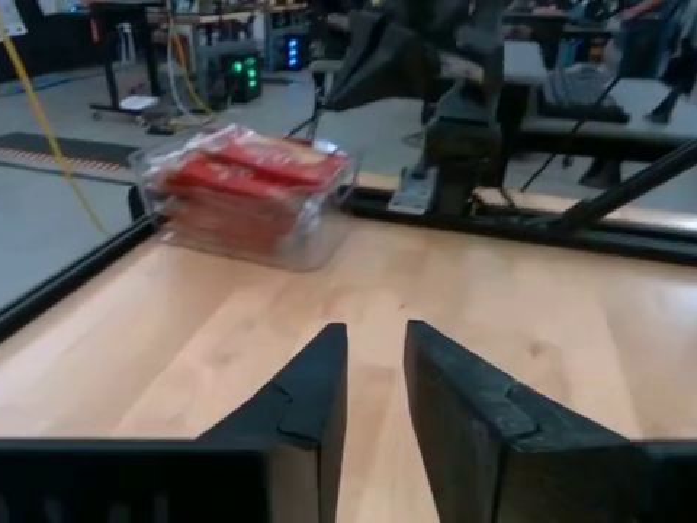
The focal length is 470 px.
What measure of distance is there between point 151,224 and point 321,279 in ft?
0.78

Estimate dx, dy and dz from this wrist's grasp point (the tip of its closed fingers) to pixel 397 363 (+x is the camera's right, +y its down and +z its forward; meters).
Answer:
(0.036, 0.069, 0.301)

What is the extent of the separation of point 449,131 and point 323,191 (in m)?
0.18

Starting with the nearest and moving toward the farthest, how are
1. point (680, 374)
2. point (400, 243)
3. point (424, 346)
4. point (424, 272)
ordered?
point (424, 346) → point (680, 374) → point (424, 272) → point (400, 243)

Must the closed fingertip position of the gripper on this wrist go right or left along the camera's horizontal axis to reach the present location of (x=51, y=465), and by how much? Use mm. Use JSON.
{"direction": "left", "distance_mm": 28}

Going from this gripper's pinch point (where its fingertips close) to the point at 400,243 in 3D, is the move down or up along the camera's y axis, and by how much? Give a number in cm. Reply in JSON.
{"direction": "up", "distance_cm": 4.3}

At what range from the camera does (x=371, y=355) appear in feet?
1.37

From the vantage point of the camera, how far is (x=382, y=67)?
36.1 cm

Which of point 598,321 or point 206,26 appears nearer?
point 598,321

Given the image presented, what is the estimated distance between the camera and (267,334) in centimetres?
43.8

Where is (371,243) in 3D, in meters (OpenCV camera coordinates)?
(0.028, -0.023, 0.599)

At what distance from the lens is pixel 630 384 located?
0.40 metres

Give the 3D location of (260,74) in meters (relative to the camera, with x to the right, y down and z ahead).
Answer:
(-0.908, -1.922, 4.824)

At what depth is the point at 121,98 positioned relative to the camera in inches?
177.91

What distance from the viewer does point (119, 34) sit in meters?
4.42

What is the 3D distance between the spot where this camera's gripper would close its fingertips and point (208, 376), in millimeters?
314

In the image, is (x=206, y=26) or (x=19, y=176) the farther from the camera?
(x=206, y=26)

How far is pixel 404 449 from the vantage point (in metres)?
0.33

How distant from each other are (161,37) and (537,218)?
464.9cm

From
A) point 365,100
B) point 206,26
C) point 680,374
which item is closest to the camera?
point 365,100

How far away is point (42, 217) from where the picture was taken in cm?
254.8

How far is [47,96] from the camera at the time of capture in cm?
491.4

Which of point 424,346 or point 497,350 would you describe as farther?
point 497,350

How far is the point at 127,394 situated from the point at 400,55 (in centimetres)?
33.9

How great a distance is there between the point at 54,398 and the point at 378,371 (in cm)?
26.1

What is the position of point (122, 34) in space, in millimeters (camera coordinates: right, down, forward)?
(-2172, -2186, 4435)

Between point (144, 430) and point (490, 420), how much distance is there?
1.115 feet
